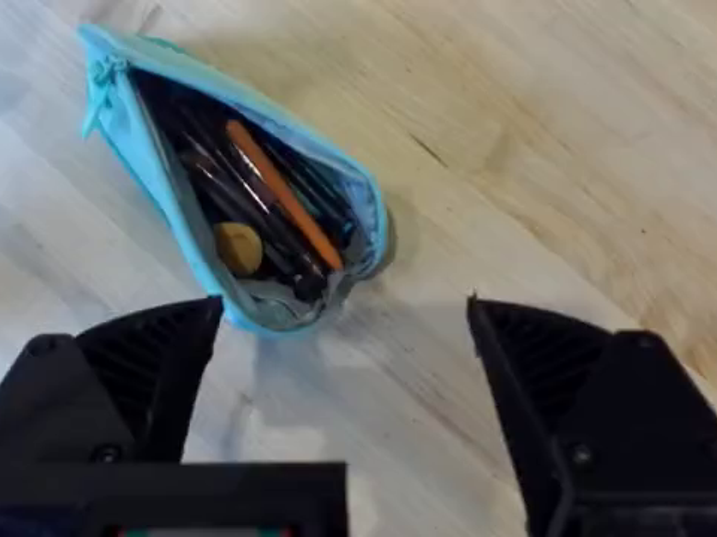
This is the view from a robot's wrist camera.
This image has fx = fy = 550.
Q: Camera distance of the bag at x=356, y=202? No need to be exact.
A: 318 mm
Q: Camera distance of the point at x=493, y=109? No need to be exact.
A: 381 mm
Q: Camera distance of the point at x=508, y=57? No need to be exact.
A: 383 mm
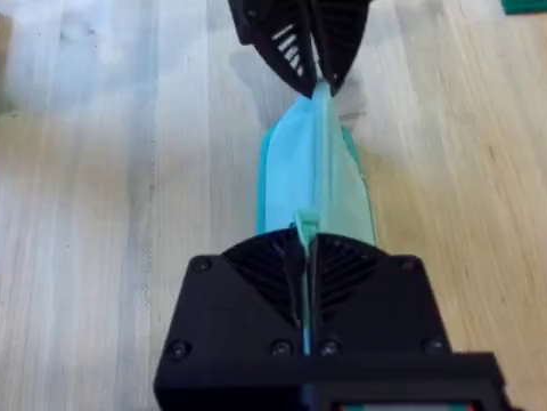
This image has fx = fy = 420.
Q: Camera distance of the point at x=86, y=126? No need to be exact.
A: 369 mm
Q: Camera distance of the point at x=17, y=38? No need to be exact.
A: 404 mm
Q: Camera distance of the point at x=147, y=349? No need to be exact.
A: 306 mm
